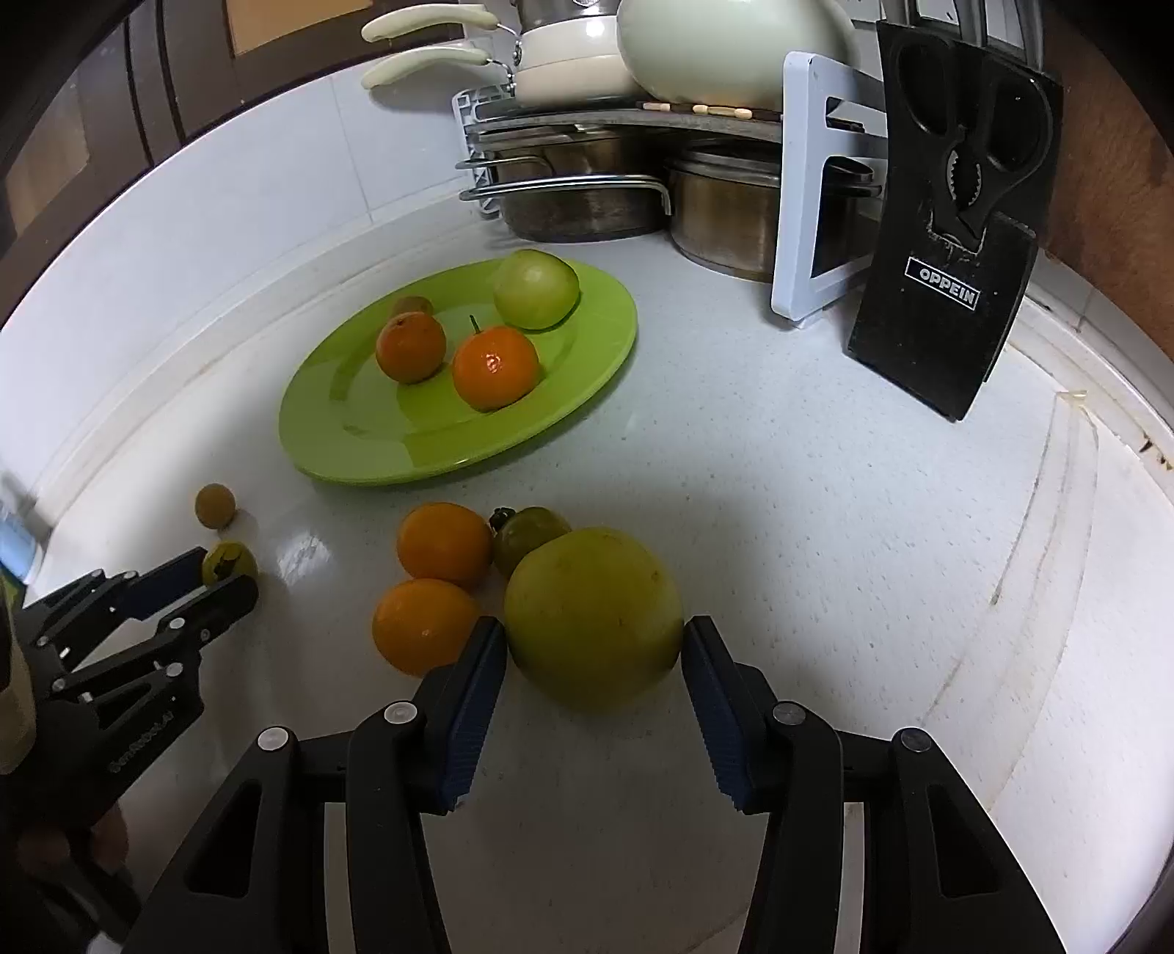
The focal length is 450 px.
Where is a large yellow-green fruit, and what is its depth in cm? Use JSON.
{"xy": [593, 607], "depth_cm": 10.4}
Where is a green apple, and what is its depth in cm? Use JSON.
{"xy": [536, 286], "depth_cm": 22.5}
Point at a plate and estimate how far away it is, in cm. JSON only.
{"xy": [348, 425], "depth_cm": 21.8}
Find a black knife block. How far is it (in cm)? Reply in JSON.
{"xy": [939, 306], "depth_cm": 16.1}
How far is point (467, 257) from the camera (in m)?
0.38
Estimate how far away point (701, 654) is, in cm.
9.9
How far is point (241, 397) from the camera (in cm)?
28.6
